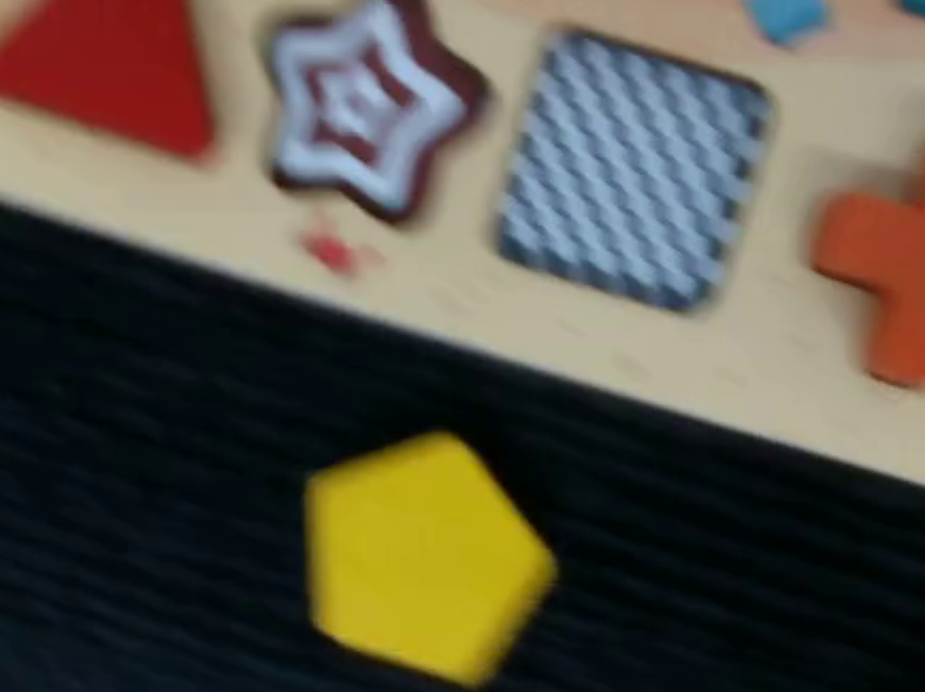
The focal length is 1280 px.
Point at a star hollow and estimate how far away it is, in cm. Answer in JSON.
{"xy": [371, 99], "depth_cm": 18.9}
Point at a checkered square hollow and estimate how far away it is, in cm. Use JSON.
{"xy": [638, 167], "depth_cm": 18.8}
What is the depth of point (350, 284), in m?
0.192
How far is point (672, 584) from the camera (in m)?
0.198
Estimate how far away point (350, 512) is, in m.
0.189
